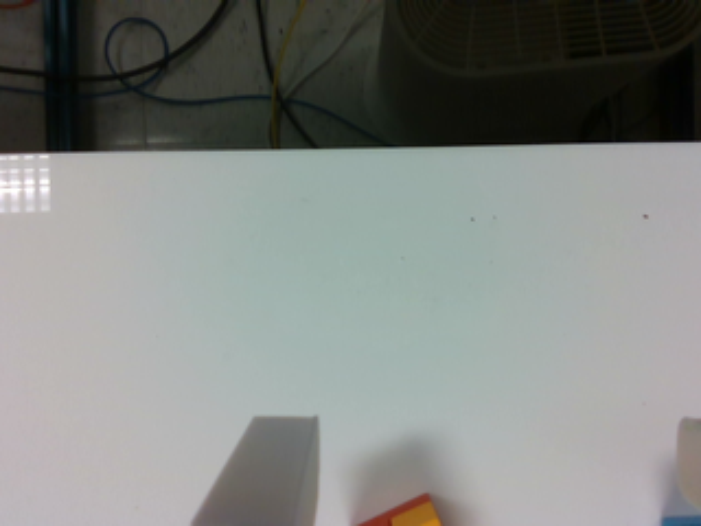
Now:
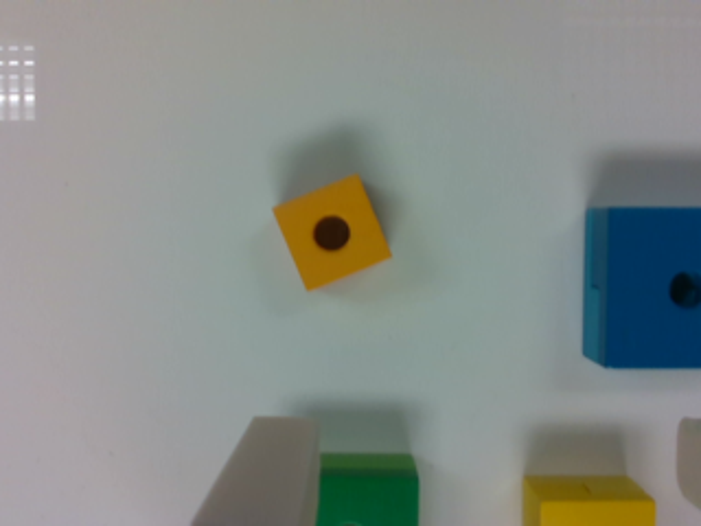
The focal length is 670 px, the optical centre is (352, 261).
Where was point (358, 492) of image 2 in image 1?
out of view
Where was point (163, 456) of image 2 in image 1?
out of view
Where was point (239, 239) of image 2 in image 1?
out of view
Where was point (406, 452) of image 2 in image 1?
out of view
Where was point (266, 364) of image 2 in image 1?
out of view
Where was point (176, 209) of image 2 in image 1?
out of view
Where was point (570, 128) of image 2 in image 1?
[641, 443]
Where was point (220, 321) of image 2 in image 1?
out of view
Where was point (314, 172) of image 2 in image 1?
[386, 494]
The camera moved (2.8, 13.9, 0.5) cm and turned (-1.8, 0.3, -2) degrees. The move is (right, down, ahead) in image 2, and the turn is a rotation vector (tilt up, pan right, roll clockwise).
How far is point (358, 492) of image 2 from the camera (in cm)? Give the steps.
Same point in image 1: out of view, so can't triangulate
Depth by eye ≈ 28.3 cm
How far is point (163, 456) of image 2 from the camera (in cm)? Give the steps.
Same point in image 1: out of view, so can't triangulate
Depth by eye ≈ 31.1 cm
